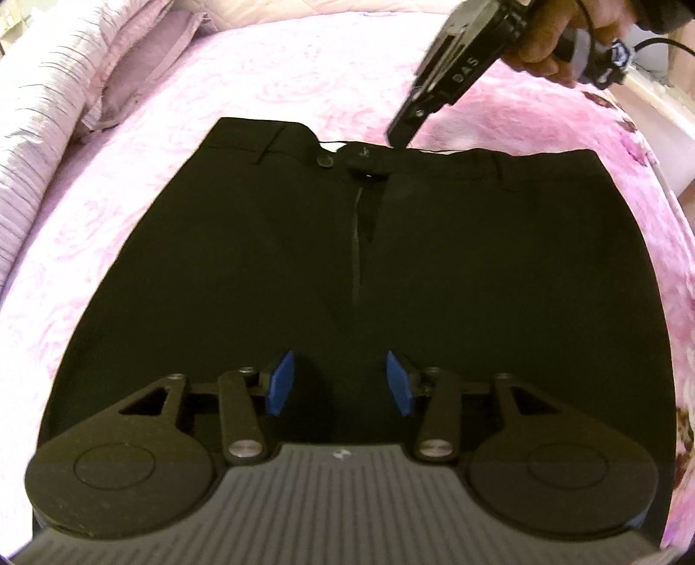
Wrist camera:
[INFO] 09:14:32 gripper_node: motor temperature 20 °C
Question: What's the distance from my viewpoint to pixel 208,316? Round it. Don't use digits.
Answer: eighteen centimetres

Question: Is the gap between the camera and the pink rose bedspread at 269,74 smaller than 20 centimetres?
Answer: no

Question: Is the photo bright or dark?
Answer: The photo is brightly lit, especially on the left side.

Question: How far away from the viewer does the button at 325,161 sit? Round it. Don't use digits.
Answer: twenty-five centimetres

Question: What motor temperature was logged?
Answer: 20 °C

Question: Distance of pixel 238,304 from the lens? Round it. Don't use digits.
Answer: eighteen centimetres

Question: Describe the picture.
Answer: A black garment with a waistband lies on a bed, with a gripper in the foreground and a hand holding another device at the top right.

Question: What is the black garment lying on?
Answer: It is lying on a pink and white patterned bed cover.

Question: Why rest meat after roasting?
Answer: Resting helps the meat keep its juices when it is cut.

